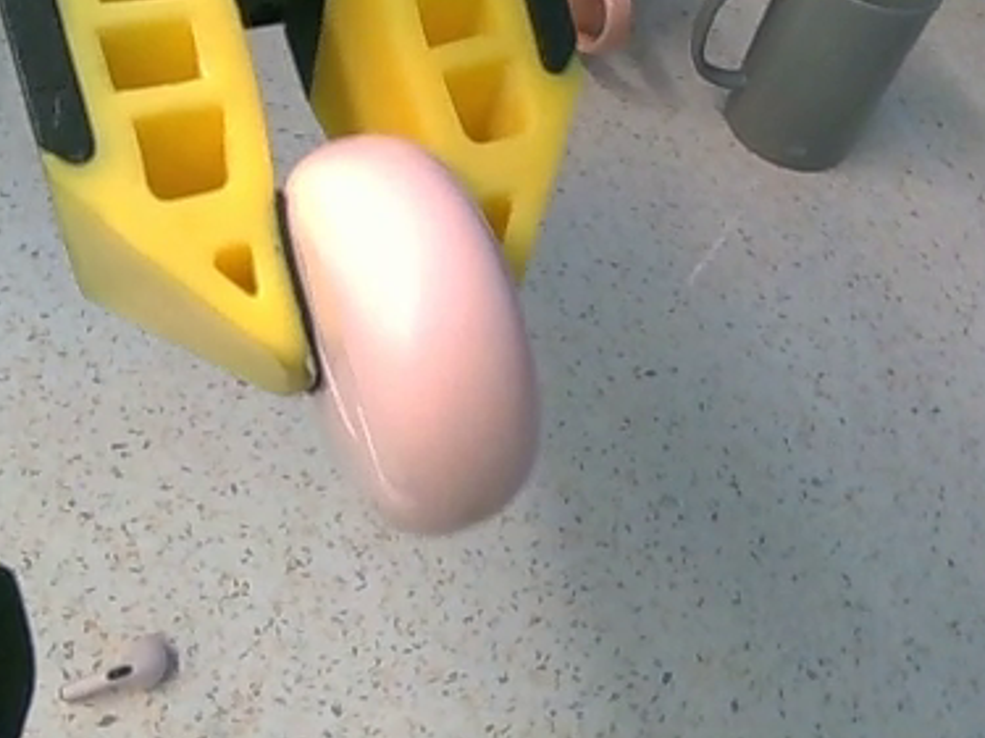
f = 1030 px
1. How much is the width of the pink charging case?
2.4 cm
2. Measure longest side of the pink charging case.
4.5 cm
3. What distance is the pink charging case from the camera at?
10.6 cm
